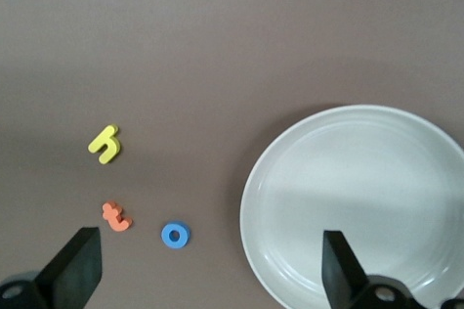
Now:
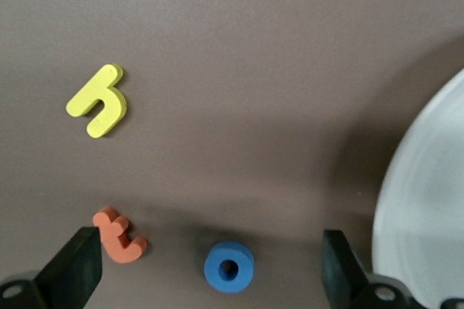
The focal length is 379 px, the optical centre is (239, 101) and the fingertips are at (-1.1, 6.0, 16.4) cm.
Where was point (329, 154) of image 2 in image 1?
[226, 176]
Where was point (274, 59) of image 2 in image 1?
[198, 122]
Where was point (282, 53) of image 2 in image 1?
[203, 119]
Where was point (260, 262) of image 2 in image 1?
[191, 231]
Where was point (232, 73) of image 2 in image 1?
[176, 129]
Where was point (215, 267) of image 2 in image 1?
[167, 234]
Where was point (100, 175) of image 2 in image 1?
[106, 183]
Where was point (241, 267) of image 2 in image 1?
[181, 234]
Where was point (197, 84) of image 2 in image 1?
[158, 135]
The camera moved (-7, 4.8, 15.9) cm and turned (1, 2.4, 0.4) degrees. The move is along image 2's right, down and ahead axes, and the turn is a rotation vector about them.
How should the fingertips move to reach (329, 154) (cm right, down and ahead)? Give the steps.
Match in image 1: (226, 176)
Lens distortion: small
Corrected for the turn = (226, 176) rotated by (-1, -2.4, -0.4) degrees = (211, 183)
Shift in x = 211 − 329 = -118 px
Pixels from centre = 211 − 239 = -28 px
Depth = (focal length × move right − pixels from centre × move ahead) ÷ shift = (379 × (-7) − (-28) × 15.9) ÷ (-118) = (-2653 − (-445.2)) ÷ (-118) = -2207.8 ÷ (-118) = 18.7 cm
Right of the camera = (x − centre x) × depth ÷ focal length = (329 − 239) × 18.7 ÷ 379 = 4.4 cm
Down from the camera = (y − centre y) × depth ÷ focal length = (154 − 101) × 18.7 ÷ 379 = 2.6 cm
Offset = (right, down, depth) − fingertips = (4.4, 2.6, 18.7) − (-1.1, 6.0, 16.4) = (5.5, -3.4, 2.3) cm
Between the fingers? no
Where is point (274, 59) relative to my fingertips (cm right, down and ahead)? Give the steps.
Match in image 1: (198, 122)
Lens distortion: small
Corrected for the turn = (198, 122) rotated by (-1, -2.4, -0.4) degrees = (182, 129)
Shift in x = 182 − 274 = -92 px
Pixels from centre = 182 − 239 = -57 px
Depth = (focal length × move right − pixels from centre × move ahead) ÷ shift = (379 × (-7) − (-57) × 15.9) ÷ (-92) = (-2653 − (-906.3)) ÷ (-92) = -1746.7 ÷ (-92) = 19.0 cm
Right of the camera = (x − centre x) × depth ÷ focal length = (274 − 239) × 19.0 ÷ 379 = 1.8 cm
Down from the camera = (y − centre y) × depth ÷ focal length = (59 − 101) × 19.0 ÷ 379 = -2.1 cm
Offset = (right, down, depth) − fingertips = (1.8, -2.1, 19.0) − (-1.1, 6.0, 16.4) = (2.9, -8.1, 2.6) cm
Between the fingers? no
